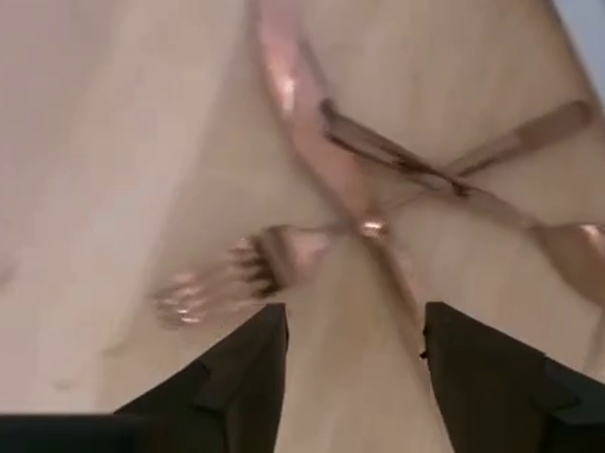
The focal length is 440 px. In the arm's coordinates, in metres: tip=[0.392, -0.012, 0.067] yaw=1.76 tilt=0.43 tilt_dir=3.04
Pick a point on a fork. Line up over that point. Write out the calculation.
Fork: pixel (275, 257)
Spot straight below the gripper: (316, 307)
Error right in the picture ~ -0.017 m
Error up in the picture ~ 0.021 m
Picture right, in the arm's axes = (cos(yaw), sin(yaw)) = (cos(1.76), sin(1.76)) = (-0.188, 0.982)
Picture up, in the arm's axes = (-sin(yaw), cos(yaw)) = (-0.982, -0.188)
Move = error right * picture right + error up * picture up = -0.017 * (-0.188, 0.982) + 0.021 * (-0.982, -0.188) = (-0.017, -0.021) m
Goal = tip + move = (0.392, -0.012) + (-0.017, -0.021) = (0.375, -0.033) m
Distance to move = sqrt((-0.017)**2 + (-0.021)**2) = 0.027 m
Lined up already (within 0.02 m)? 0.027 >= 0.02, so no
